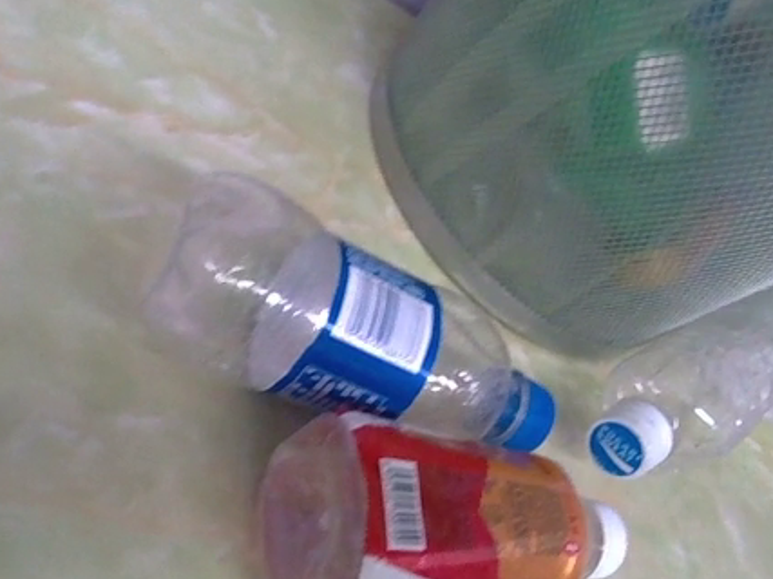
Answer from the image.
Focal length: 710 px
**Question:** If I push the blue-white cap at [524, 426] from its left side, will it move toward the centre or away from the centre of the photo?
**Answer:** Away from the centre.

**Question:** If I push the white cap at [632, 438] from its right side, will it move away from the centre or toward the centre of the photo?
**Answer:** Toward the centre.

